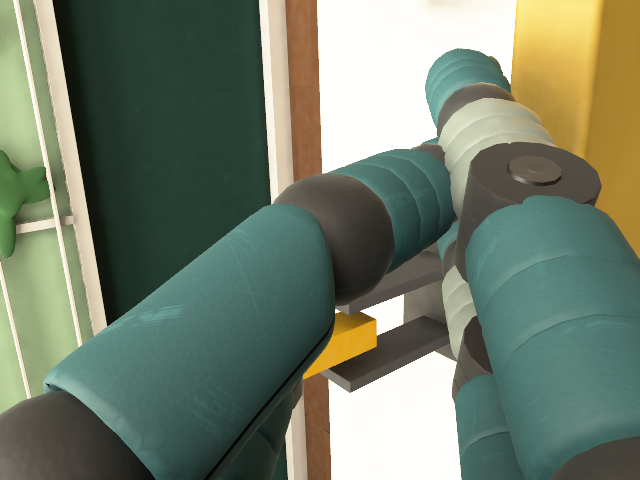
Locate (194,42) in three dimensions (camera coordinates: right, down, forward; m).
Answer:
(-0.485, -0.764, 2.051)

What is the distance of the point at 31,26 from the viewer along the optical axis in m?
1.62

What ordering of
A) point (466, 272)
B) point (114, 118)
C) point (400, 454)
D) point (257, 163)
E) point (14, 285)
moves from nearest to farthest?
point (466, 272) < point (400, 454) < point (14, 285) < point (114, 118) < point (257, 163)

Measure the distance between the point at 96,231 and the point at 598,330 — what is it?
2110mm

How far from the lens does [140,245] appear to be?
209.5 cm

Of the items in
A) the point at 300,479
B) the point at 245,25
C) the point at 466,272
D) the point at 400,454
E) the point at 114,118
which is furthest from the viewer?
the point at 300,479

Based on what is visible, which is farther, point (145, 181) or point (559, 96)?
point (145, 181)

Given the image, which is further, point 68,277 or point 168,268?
point 168,268

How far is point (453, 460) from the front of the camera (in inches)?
31.41

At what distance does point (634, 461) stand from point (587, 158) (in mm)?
91

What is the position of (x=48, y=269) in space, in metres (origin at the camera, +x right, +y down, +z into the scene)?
(-0.921, 0.100, 1.799)

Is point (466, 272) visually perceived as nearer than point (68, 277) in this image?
Yes

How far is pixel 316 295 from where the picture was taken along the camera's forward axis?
6.2cm

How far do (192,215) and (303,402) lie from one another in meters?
1.17

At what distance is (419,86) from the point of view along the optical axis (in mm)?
699

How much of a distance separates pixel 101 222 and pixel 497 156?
6.834 ft

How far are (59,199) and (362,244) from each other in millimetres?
1920

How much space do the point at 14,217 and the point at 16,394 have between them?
63.1 centimetres

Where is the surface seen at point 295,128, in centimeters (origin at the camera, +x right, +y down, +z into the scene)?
(-10.6, -48.3, 229.6)

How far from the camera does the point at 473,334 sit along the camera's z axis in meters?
0.10

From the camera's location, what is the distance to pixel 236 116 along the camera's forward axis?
223.1 centimetres

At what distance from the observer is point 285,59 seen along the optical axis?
7.299 feet

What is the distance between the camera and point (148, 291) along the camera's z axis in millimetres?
2159
